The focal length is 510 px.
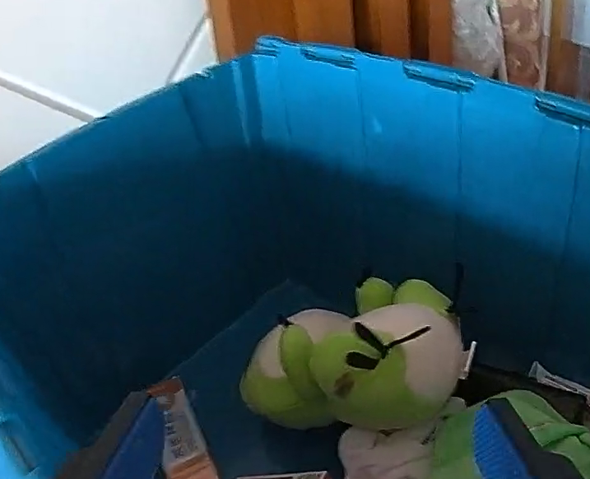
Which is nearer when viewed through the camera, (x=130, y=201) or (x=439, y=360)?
(x=439, y=360)

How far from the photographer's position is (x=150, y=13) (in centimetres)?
66.3

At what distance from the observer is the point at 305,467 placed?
1.334 ft

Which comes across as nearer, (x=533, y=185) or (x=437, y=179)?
(x=533, y=185)

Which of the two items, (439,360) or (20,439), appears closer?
(20,439)

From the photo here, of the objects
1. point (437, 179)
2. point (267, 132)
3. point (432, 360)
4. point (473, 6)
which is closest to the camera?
point (432, 360)

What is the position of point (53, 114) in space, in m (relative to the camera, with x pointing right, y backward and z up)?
(-0.336, -0.635, 0.177)

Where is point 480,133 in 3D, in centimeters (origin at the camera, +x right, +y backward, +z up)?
(14.1, -36.3, 8.2)

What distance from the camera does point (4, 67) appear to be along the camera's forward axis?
561 millimetres

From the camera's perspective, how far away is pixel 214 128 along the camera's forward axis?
0.487 metres

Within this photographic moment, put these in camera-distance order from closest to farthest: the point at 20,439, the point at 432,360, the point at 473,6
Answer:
the point at 20,439 → the point at 432,360 → the point at 473,6

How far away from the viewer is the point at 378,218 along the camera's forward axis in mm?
477

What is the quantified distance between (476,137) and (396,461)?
26.0cm

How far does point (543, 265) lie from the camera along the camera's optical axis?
14.55 inches

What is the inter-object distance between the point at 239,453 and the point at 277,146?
1.019 feet

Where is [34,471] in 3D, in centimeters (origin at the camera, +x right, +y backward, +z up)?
(-8.4, -13.3, -7.2)

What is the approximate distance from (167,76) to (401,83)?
45.5 centimetres

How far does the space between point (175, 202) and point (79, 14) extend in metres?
0.349

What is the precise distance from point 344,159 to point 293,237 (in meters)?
0.137

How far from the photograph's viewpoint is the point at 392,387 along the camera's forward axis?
0.329 meters

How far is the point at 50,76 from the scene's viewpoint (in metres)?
0.609

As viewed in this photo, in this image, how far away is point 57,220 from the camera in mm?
392

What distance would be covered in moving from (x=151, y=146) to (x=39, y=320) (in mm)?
185
